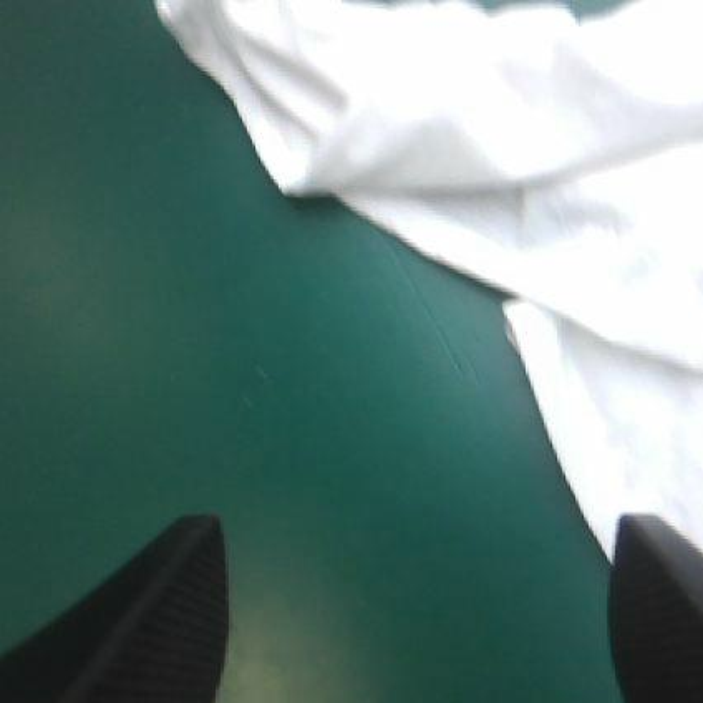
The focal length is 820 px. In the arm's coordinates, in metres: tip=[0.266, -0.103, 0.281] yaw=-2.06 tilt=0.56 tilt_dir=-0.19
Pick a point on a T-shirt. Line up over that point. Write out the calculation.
T-shirt: pixel (688, 251)
Going straight down, the gripper lands at: (518, 522)
Gap right in the image ~ 0.071 m
Gap up in the image ~ 0.101 m
Image right, in the arm's axes = (cos(yaw), sin(yaw)) = (cos(-2.06), sin(-2.06)) = (-0.470, -0.883)
Image up, in the arm's axes = (-sin(yaw), cos(yaw)) = (0.883, -0.470)
Move = gap right * image right + gap up * image up = 0.071 * (-0.470, -0.883) + 0.101 * (0.883, -0.470) = (0.056, -0.110) m
Target = tip + move = (0.266, -0.103) + (0.056, -0.110) = (0.322, -0.213) m
Distance to move = sqrt(0.056**2 + (-0.110)**2) = 0.123 m
Already lined up (within 0.02 m)? 0.123 >= 0.02, so no
